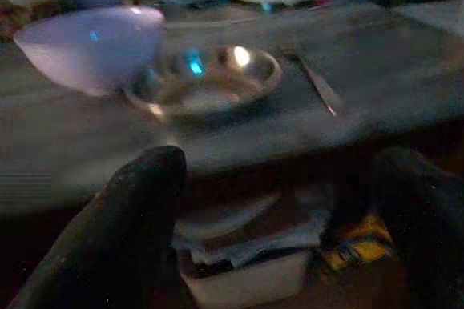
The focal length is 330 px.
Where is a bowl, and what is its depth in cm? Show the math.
Location: (91, 51)
Edge pixels: (29, 59), (156, 46)
Size in pixels = sqrt((156 - 29)^2 + (59 - 46)^2) = 128 px
Physical size: about 11.8 cm
Depth = focal length * physical size / size in pixels = 330 * 11.8 / 128 = 30.4 cm
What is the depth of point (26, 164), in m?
0.253
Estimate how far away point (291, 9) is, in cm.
57.4
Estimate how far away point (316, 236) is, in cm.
75.5
